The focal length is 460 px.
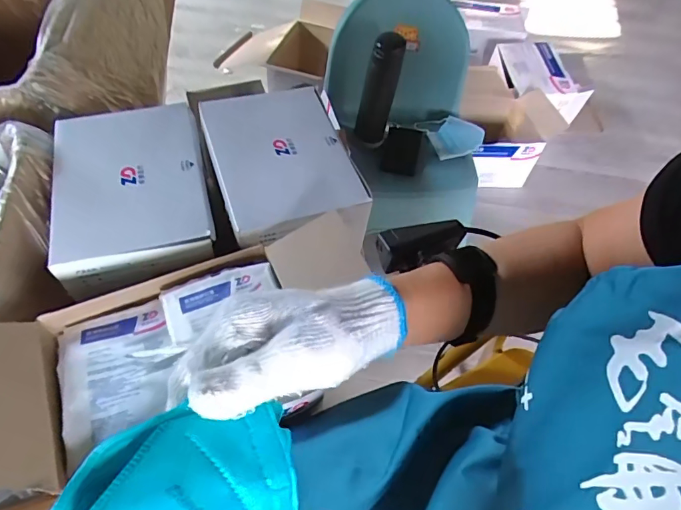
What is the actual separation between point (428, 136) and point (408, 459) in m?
0.834

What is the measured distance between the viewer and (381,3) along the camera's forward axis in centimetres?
100.3

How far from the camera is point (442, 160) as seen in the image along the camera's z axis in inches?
41.30

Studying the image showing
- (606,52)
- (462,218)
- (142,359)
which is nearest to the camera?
(142,359)

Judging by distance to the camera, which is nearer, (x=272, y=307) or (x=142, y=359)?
(x=272, y=307)

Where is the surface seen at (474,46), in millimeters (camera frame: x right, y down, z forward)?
(505, -785, 1736)

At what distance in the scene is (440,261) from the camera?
0.337 m

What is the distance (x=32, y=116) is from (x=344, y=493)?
0.689m

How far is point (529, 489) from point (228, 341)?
189 millimetres

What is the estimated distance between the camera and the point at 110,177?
637mm

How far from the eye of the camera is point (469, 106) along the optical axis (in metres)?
1.426

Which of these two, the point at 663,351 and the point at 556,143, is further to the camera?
the point at 556,143

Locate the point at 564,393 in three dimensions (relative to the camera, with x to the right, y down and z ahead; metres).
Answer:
(0.124, 0.077, 0.257)

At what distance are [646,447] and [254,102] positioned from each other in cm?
64.7

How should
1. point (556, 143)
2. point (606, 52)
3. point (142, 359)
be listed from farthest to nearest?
point (606, 52) > point (556, 143) > point (142, 359)

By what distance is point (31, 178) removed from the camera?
608 millimetres

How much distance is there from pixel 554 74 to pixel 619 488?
5.228ft

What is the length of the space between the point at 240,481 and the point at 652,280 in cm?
22.1

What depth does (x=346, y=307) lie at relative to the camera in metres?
0.280

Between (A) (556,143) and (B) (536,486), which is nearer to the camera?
(B) (536,486)

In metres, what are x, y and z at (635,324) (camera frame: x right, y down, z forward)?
(0.142, 0.034, 0.222)

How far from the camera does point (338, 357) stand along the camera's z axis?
26.1 centimetres

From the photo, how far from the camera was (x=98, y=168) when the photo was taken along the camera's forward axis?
2.094 ft
